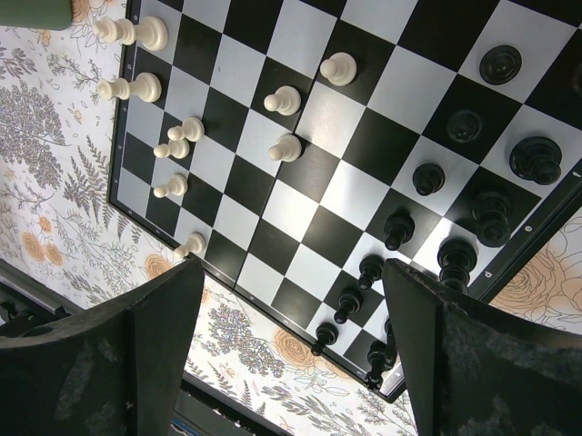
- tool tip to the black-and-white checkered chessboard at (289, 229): 9 cm
